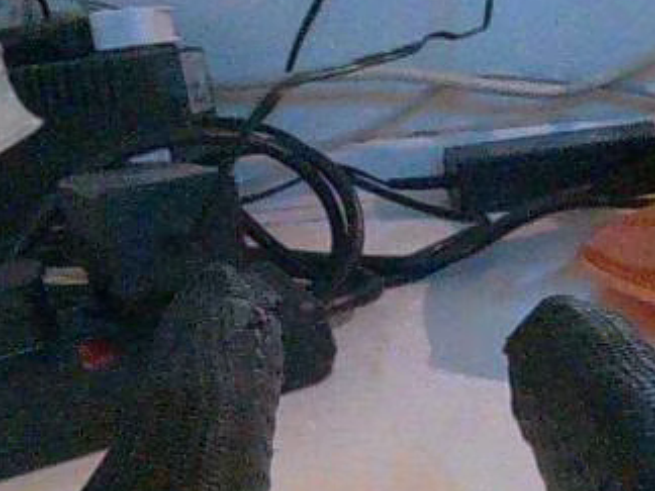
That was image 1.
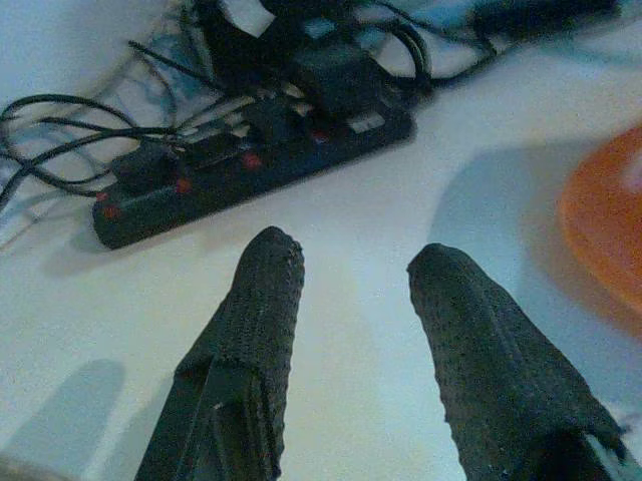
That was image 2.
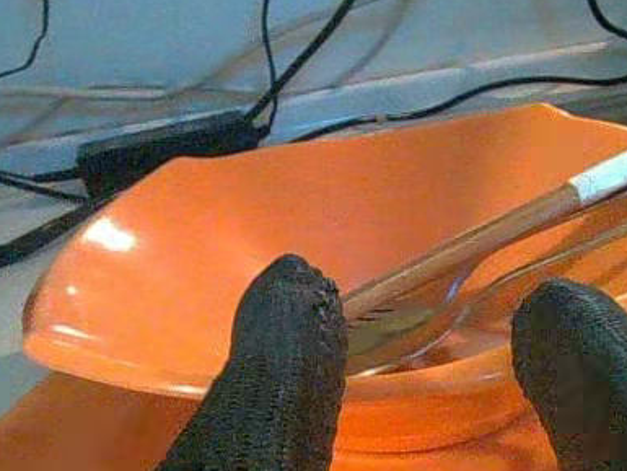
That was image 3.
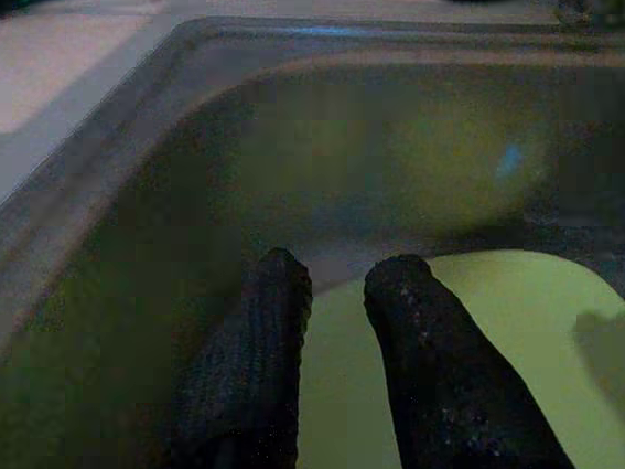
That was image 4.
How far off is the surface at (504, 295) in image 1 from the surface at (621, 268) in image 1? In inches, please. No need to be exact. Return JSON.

{"value_in": 2}

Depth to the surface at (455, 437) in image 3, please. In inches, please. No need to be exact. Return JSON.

{"value_in": 7}

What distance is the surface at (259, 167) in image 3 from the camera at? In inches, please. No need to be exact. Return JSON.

{"value_in": 11}

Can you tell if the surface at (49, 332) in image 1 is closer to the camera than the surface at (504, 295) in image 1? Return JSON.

{"value": true}

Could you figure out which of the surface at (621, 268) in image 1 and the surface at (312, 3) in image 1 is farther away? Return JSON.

{"value": "surface at (312, 3) in image 1"}

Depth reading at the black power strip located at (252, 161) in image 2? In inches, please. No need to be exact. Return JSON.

{"value_in": 11}

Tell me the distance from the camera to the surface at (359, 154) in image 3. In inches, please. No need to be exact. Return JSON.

{"value_in": 11}

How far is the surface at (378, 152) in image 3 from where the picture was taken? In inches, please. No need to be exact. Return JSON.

{"value_in": 11}

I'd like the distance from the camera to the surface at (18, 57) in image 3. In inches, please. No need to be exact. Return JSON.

{"value_in": 21}

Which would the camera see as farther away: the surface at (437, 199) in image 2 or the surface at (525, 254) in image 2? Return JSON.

{"value": "surface at (437, 199) in image 2"}

